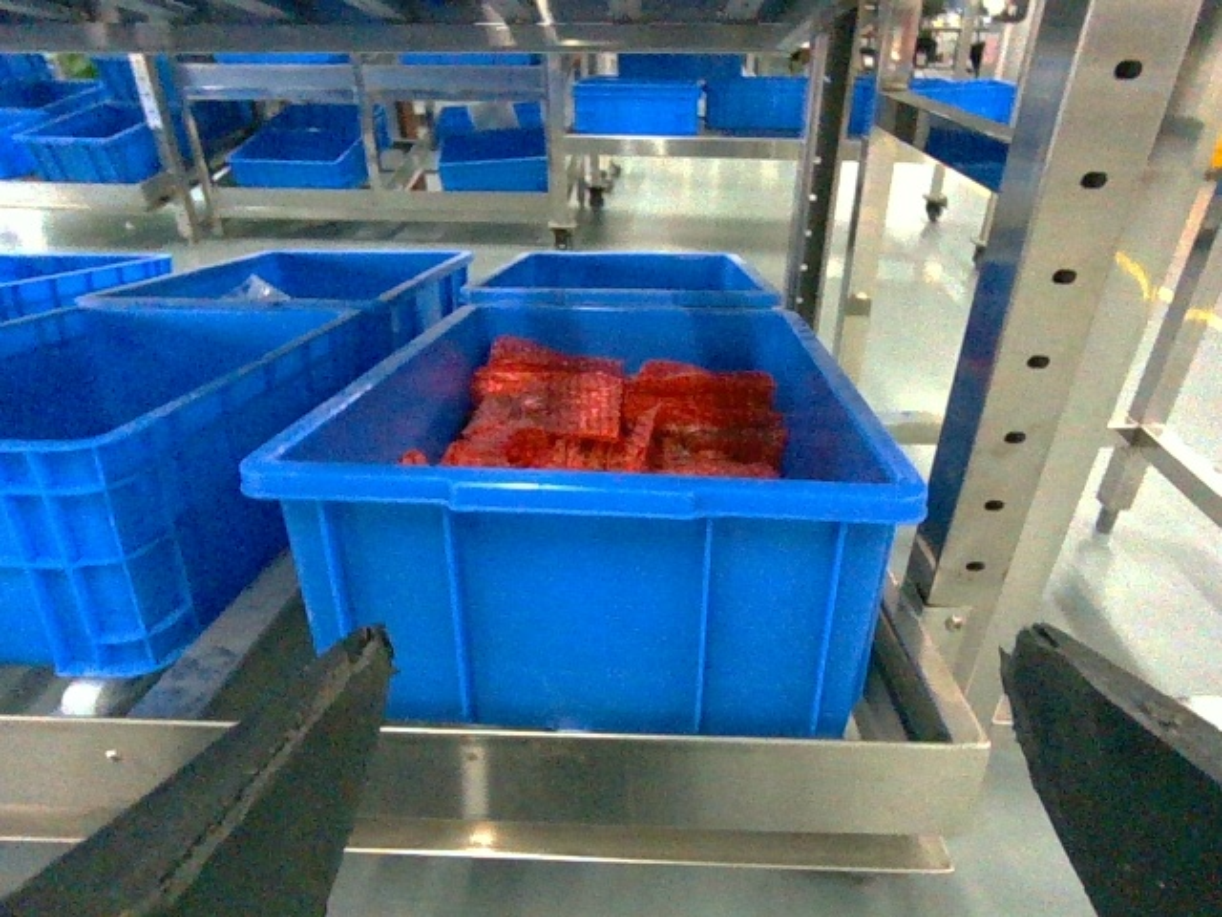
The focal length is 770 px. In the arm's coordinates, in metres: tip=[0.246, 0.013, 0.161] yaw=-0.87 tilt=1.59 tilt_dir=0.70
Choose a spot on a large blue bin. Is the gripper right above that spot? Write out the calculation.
Large blue bin: at (548, 600)
Going straight down, the gripper lands: below the image
Error right in the image: about -0.051 m
Error up in the image: about 0.250 m
Image right, in the arm's axes = (cos(yaw), sin(yaw)) = (cos(-0.87), sin(-0.87)) = (0.645, -0.764)
Image up, in the arm's axes = (-sin(yaw), cos(yaw)) = (0.764, 0.645)
Move = error right * image right + error up * image up = -0.051 * (0.645, -0.764) + 0.250 * (0.764, 0.645) = (0.158, 0.200) m
New position = tip + move = (0.246, 0.013) + (0.158, 0.200) = (0.404, 0.213) m
Distance to move = sqrt(0.158^2 + 0.200^2) = 0.255 m
Lined up (within 0.02 m)? 0.255 >= 0.02, so no
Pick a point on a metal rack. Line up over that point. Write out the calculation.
Metal rack: at (867, 803)
Going straight down, the gripper lands: below the image
Error right in the image: about 0.131 m
Error up in the image: about 0.216 m
Image right, in the arm's axes = (cos(yaw), sin(yaw)) = (cos(-0.87), sin(-0.87)) = (0.645, -0.764)
Image up, in the arm's axes = (-sin(yaw), cos(yaw)) = (0.764, 0.645)
Move = error right * image right + error up * image up = 0.131 * (0.645, -0.764) + 0.216 * (0.764, 0.645) = (0.250, 0.039) m
New position = tip + move = (0.246, 0.013) + (0.250, 0.039) = (0.496, 0.052) m
Distance to move = sqrt(0.250^2 + 0.039^2) = 0.253 m
Lined up already (within 0.02 m)? 0.253 >= 0.02, so no
